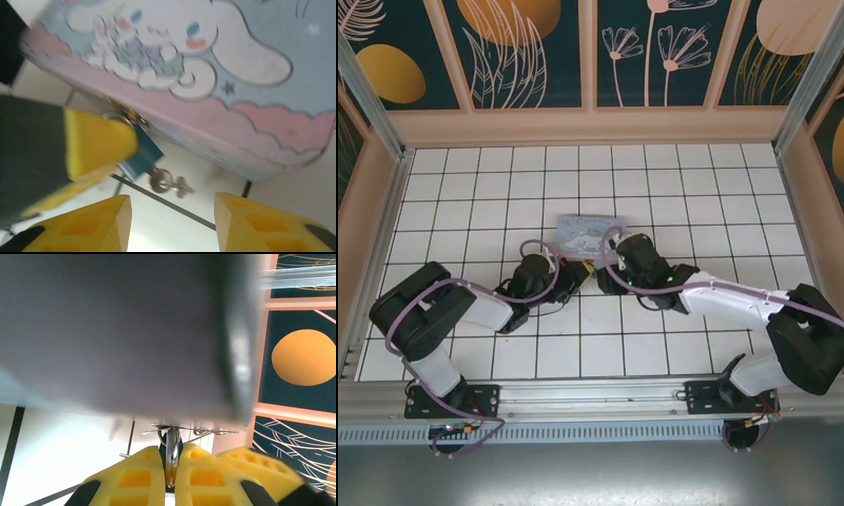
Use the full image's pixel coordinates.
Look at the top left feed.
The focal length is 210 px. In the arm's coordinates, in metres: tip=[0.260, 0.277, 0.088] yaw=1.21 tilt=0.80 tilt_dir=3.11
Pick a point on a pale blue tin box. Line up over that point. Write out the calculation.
Pale blue tin box: pixel (236, 31)
Where the gripper would land: (203, 197)
Gap right in the image ≈ 0.035 m
Gap up in the image ≈ 0.074 m
Image right, in the arm's axes = (cos(yaw), sin(yaw)) = (cos(1.21), sin(1.21)) = (0.353, 0.936)
Image up, in the arm's axes = (-sin(yaw), cos(yaw)) = (-0.936, 0.353)
Move = gap right × image right + gap up × image up = 0.035 × (0.353, 0.936) + 0.074 × (-0.936, 0.353) = (-0.057, 0.059) m
Goal = tip + move = (0.260, 0.277) + (-0.057, 0.059) = (0.203, 0.336) m
Length of the move = √((-0.057)² + 0.059²) = 0.082 m
Lined up to begin with (within 0.02 m)? 0.082 ≥ 0.02, so no
